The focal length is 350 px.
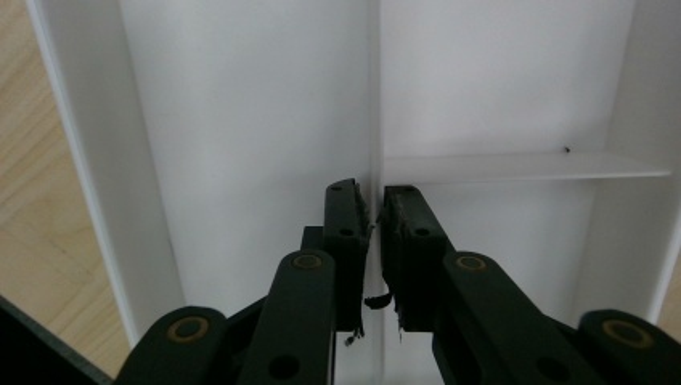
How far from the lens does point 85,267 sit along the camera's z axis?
0.434 feet

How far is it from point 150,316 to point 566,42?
0.504 feet

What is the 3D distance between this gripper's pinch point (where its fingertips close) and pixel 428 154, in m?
0.027

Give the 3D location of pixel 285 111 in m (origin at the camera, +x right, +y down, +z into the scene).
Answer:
(-0.018, -0.026, 0.111)

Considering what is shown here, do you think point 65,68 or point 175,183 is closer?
point 65,68

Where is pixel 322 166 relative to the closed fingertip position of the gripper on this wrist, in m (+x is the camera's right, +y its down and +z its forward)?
(-0.016, -0.016, 0.003)

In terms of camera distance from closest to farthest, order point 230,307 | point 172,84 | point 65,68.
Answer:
point 65,68
point 172,84
point 230,307

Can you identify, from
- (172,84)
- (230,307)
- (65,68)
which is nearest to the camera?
(65,68)

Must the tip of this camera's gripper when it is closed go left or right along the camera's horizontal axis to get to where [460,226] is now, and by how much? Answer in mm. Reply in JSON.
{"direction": "right", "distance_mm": 32}

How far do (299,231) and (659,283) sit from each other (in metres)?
0.109

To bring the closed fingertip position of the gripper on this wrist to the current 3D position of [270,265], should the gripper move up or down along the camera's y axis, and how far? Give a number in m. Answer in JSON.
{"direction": "down", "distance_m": 0.020}

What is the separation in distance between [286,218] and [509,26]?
0.092m

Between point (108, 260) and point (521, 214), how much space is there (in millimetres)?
131

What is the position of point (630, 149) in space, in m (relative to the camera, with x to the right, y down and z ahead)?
(0.086, -0.013, 0.102)

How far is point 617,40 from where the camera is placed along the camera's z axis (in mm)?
101

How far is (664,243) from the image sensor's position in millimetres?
95

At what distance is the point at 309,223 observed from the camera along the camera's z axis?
0.123 m

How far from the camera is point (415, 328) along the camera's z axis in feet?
0.269

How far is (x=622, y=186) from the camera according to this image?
10.6cm

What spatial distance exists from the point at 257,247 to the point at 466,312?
0.278 ft

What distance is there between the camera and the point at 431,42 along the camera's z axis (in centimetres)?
10.3

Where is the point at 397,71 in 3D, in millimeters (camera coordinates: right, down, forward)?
(17, -37, 106)

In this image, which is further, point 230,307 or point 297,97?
point 230,307

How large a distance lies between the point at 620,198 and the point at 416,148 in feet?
0.210

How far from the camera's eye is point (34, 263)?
132 millimetres

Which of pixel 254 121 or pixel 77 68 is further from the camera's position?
pixel 254 121

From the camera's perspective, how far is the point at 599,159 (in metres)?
0.107
